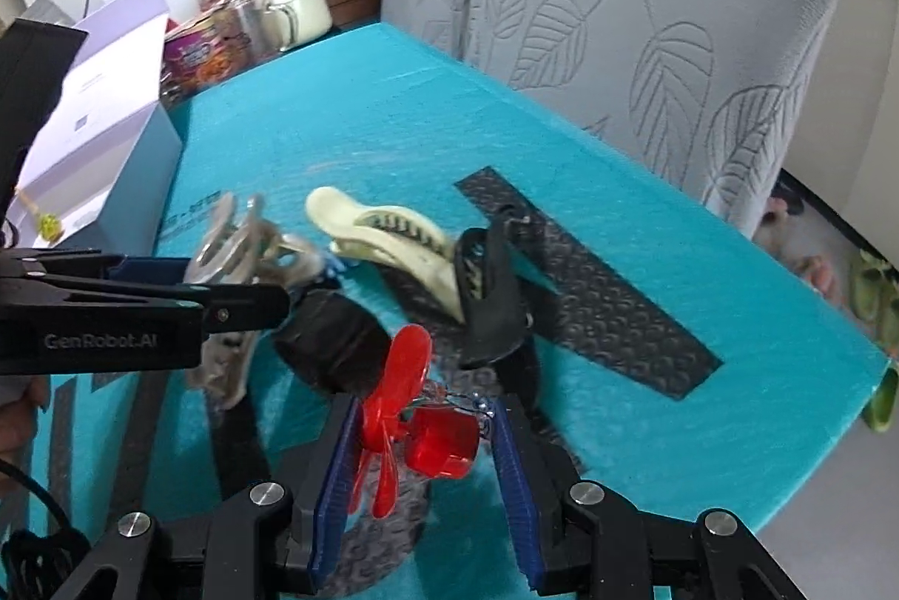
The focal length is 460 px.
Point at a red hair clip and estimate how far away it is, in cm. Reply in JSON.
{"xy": [414, 424], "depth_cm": 10.5}
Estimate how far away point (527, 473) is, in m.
0.08
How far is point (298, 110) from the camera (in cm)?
38.0
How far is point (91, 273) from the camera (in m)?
0.17
